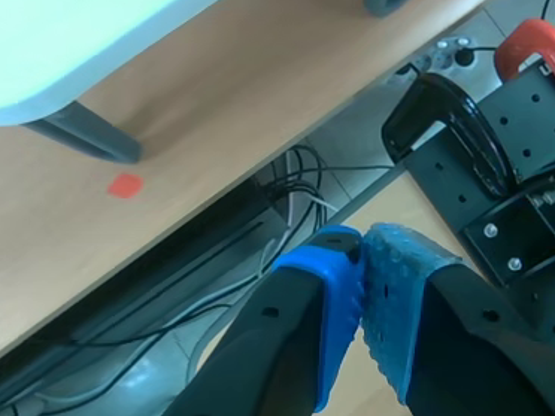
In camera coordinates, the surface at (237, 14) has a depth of 484 millimeters.
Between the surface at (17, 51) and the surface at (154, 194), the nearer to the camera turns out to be the surface at (17, 51).
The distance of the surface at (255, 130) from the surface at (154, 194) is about 97 millimeters.
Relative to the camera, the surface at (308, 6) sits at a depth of 482 millimeters.
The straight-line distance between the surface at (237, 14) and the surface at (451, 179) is 217 millimeters.
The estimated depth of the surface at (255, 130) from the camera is 479 millimeters.
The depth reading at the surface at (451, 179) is 443 millimeters.
